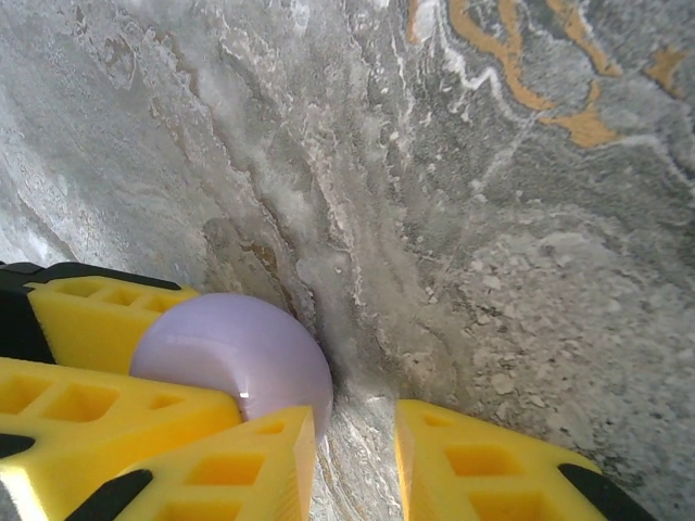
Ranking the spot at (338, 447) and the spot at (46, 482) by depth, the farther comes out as the spot at (338, 447).
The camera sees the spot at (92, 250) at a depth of twenty centimetres.
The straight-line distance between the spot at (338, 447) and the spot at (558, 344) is seven centimetres.
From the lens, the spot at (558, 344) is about seven centimetres away.
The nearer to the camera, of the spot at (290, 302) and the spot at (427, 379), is the spot at (427, 379).
